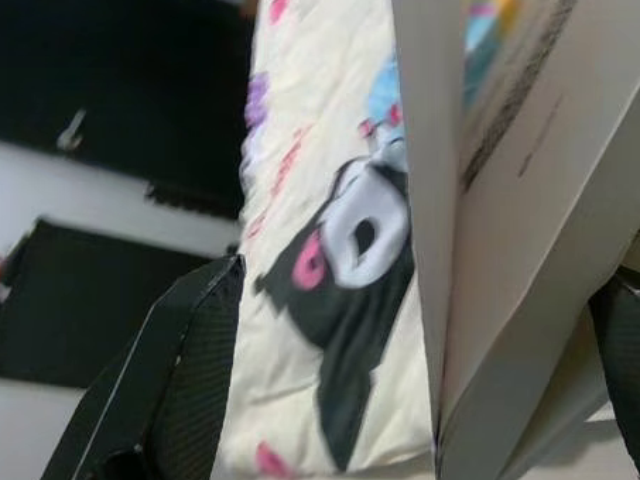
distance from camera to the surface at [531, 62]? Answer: 13.7 cm from the camera.
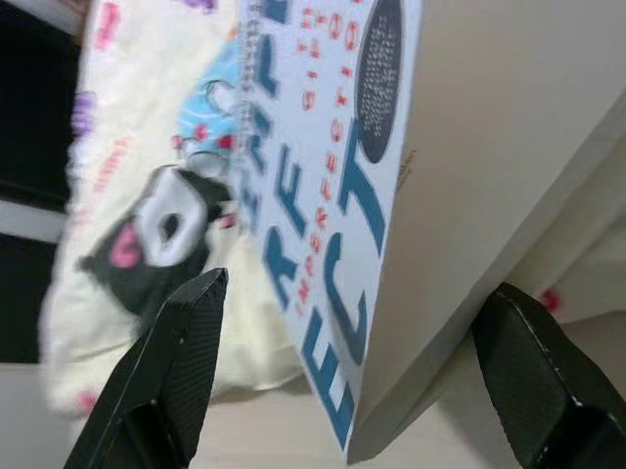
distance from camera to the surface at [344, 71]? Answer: 9.9 cm from the camera.
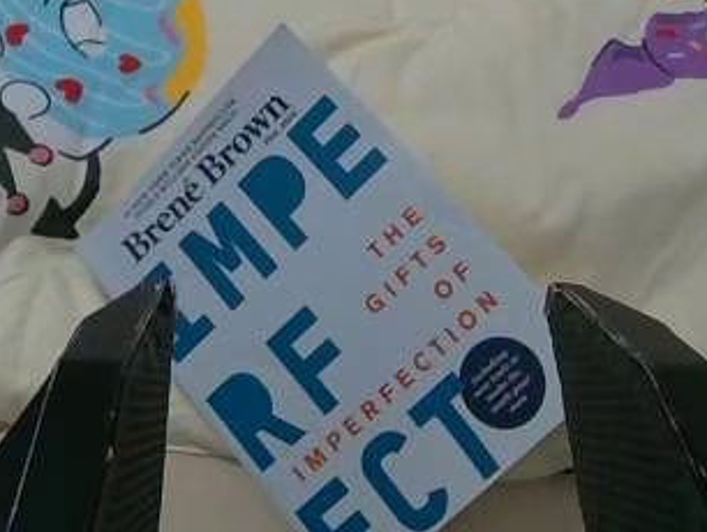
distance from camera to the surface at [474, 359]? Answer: 37.1 cm from the camera.
